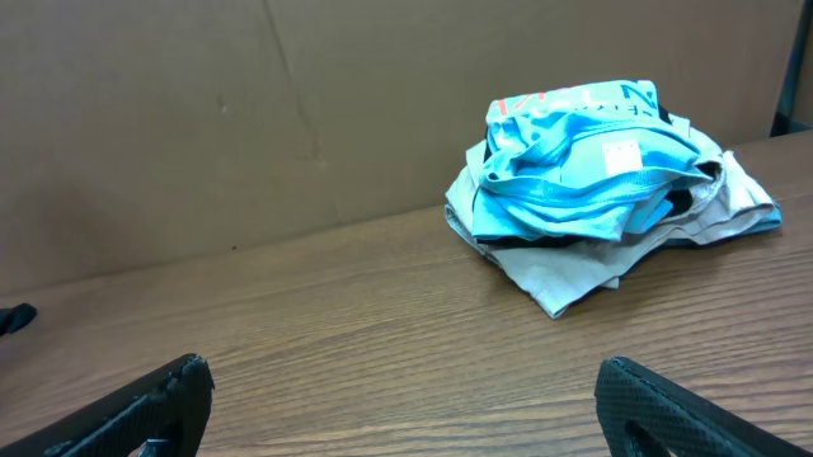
To grasp the white tag, the gripper must open about 3 centimetres.
The width of the blue cloth is 23 centimetres.
The blue cloth near (579, 160) and the white tag near (623, 151) sit about 3 centimetres from each other.
The camera is separated from the blue cloth by 34 centimetres.
